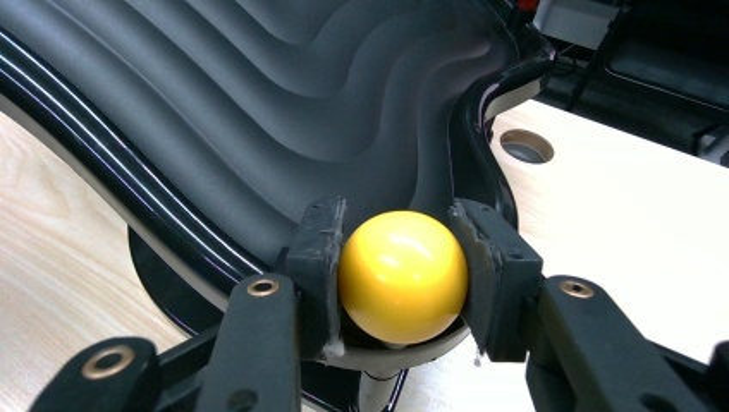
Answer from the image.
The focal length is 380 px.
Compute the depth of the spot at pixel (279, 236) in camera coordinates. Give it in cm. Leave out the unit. 10.4
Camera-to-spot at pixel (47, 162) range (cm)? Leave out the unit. 29.2
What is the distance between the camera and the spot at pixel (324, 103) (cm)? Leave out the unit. 15.8
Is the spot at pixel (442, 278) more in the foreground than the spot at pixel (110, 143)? yes
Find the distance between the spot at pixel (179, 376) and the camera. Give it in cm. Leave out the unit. 6.3
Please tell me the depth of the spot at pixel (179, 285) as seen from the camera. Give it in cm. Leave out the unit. 22.7
